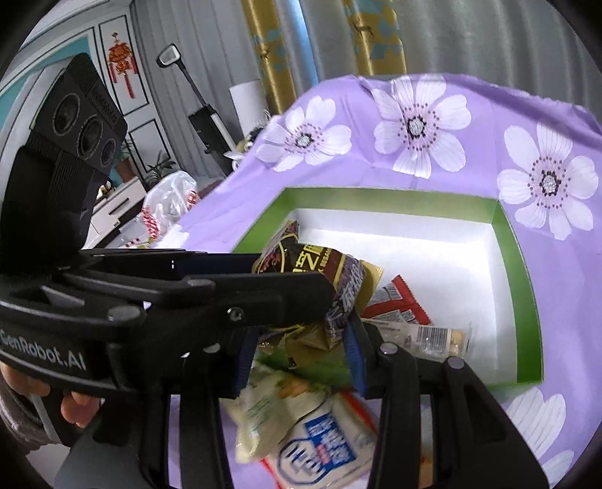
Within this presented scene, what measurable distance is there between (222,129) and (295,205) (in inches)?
45.53

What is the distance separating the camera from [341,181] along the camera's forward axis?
0.416 meters

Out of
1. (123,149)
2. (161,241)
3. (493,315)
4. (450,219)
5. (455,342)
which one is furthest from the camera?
(123,149)

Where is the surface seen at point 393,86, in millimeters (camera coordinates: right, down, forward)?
(184, -323, 360)

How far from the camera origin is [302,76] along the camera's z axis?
823mm

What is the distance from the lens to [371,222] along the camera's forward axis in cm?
28.1

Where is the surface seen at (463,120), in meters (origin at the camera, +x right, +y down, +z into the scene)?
(0.304, -0.236, 0.310)

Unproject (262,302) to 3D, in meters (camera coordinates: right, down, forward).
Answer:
(-0.012, 0.016, 0.065)

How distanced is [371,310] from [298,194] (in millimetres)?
175

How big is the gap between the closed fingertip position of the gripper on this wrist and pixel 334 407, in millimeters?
92

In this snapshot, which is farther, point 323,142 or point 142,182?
point 142,182

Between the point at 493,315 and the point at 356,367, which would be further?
the point at 493,315

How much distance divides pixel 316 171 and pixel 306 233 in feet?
0.640

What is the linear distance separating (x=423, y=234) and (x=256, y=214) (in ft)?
0.869

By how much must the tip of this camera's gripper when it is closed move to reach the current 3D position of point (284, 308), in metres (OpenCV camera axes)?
(-0.007, -0.017, -0.060)

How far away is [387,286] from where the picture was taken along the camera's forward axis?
21.1cm

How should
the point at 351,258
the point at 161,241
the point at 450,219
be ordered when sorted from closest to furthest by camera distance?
the point at 351,258 → the point at 450,219 → the point at 161,241

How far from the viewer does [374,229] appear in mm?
285

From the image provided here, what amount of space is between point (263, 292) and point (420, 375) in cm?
6.2

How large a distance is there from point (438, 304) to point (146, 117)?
8.426 feet

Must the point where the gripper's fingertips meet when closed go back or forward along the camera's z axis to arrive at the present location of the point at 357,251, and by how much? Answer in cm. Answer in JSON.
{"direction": "forward", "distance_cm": 15.0}

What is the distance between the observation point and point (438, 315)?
188mm

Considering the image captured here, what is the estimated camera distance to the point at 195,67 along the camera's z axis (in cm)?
111.6

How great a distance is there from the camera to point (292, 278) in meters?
0.076

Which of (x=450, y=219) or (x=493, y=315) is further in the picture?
(x=450, y=219)

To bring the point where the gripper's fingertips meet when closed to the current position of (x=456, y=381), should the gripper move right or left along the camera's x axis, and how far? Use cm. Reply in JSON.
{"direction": "right", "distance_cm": 4.9}

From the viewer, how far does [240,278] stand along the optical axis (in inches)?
2.70
